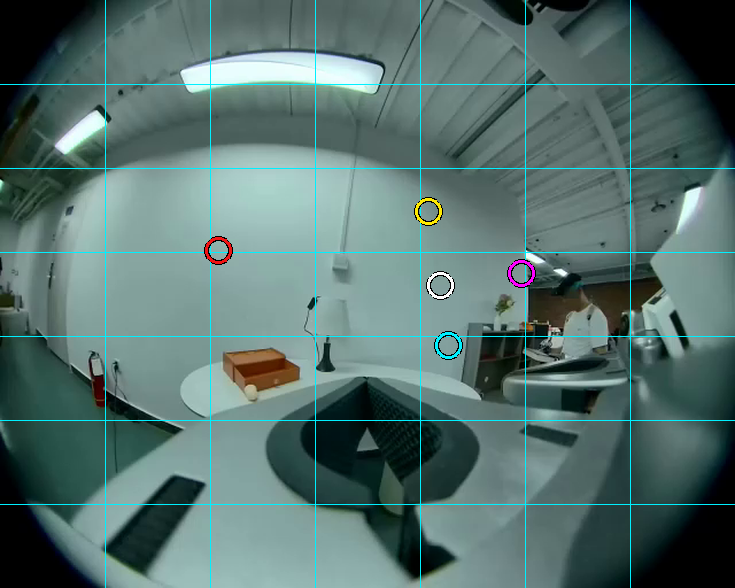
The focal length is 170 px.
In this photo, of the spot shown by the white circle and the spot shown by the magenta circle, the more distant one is the spot shown by the magenta circle.
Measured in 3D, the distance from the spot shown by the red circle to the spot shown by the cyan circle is 62.9 inches.
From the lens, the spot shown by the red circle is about 32.4 inches away.
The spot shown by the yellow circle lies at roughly 43.7 inches from the camera.
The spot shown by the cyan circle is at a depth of 44.5 inches.
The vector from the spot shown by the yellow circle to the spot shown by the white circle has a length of 20.5 inches.
